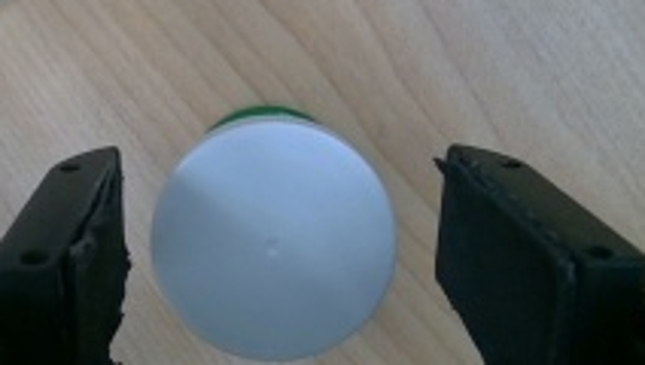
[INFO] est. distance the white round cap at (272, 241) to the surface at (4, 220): 8.4 centimeters
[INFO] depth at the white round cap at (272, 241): 10.8 centimeters
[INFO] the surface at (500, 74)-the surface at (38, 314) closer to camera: The surface at (38, 314)
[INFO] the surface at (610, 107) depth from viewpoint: 16.6 centimeters
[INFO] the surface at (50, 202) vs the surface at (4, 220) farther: The surface at (4, 220)
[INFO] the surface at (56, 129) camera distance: 15.2 centimeters
